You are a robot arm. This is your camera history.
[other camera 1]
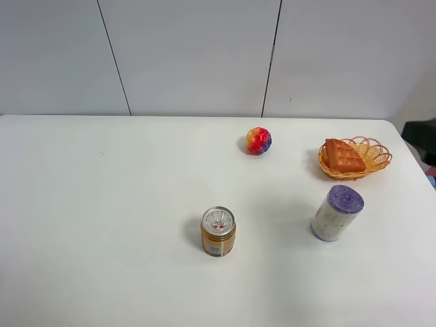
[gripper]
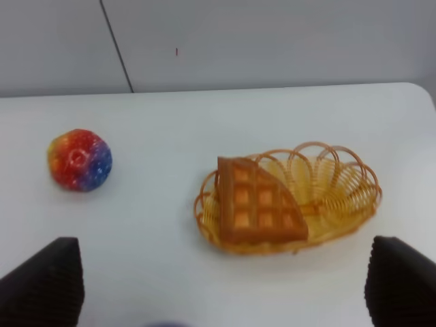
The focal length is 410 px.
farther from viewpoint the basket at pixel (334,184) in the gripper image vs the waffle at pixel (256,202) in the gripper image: The basket
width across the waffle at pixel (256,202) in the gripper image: 6.8 centimetres
